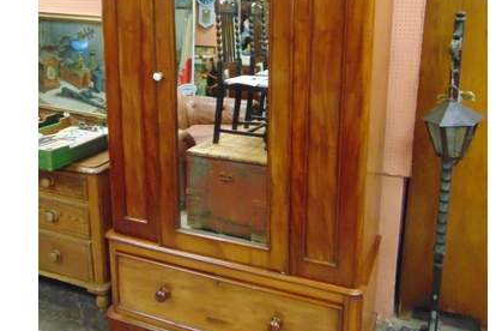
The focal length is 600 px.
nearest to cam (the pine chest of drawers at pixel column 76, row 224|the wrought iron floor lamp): the wrought iron floor lamp
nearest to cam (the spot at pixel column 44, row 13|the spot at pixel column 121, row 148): the spot at pixel column 121, row 148
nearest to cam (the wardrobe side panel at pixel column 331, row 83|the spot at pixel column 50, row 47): the wardrobe side panel at pixel column 331, row 83
